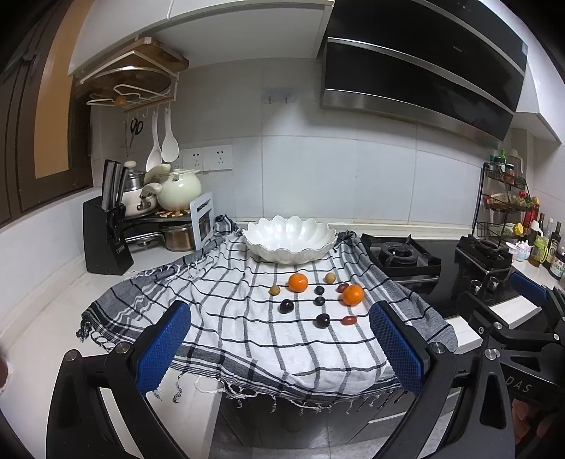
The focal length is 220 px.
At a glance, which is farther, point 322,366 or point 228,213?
point 228,213

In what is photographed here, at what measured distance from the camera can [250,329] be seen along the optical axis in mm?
367

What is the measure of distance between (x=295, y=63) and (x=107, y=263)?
898mm

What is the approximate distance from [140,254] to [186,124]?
499mm

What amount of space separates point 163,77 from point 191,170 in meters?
0.327

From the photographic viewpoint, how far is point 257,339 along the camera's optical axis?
349 mm

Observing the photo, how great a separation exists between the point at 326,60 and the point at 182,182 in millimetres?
569

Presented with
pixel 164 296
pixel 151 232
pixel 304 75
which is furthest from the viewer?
pixel 151 232

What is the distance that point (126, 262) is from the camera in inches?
21.36

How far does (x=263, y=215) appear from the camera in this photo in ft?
2.646

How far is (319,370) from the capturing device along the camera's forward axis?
0.921 ft

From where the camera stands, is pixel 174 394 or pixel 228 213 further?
pixel 228 213

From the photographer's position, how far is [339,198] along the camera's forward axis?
2.524 feet

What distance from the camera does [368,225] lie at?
0.790 metres

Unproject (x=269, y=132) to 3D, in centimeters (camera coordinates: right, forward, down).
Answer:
(-3.6, 68.5, -37.1)

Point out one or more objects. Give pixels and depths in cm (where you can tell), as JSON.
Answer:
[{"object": "counter", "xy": [42, 339]}, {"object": "glossy white scalloped bowl", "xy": [291, 240], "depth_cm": 73.4}, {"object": "white cloth", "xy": [247, 339], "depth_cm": 34.2}]

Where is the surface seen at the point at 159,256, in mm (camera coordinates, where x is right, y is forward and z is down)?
(-400, 638, 56)

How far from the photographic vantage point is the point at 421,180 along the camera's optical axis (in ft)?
2.367
